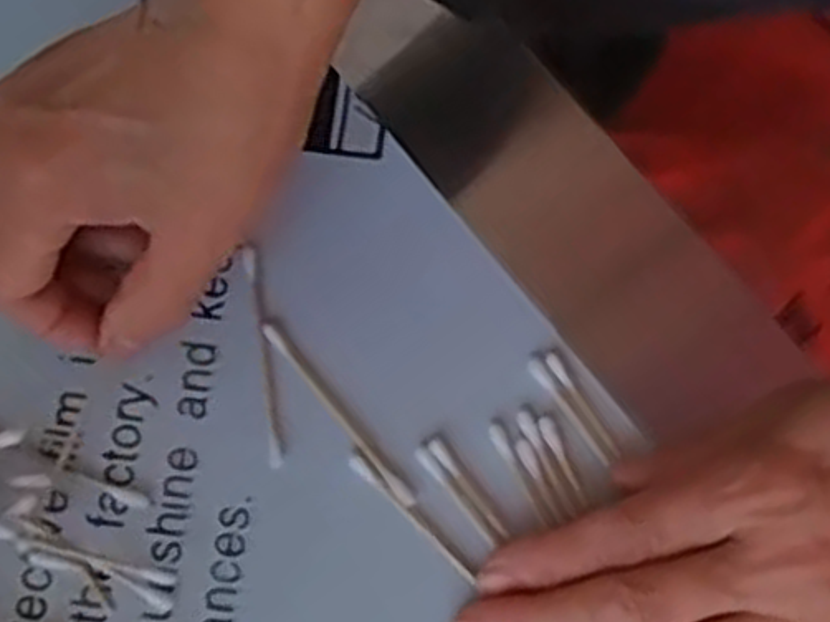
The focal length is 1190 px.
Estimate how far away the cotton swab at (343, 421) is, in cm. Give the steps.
Edge pixels: (263, 319), (415, 505)
True size ≈ 7.4 cm
Apparent size = sqrt((415 - 263)^2 + (505 - 319)^2) = 240 px
Distance = focal length * true size / apparent size = 1190 * 7.4 / 240 = 36.7 cm
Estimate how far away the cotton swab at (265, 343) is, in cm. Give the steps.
Edge pixels: (249, 244), (280, 466)
True size ≈ 6.9 cm
Apparent size = sqrt((280 - 249)^2 + (466 - 244)^2) = 224 px
Distance = focal length * true size / apparent size = 1190 * 6.9 / 224 = 36.7 cm
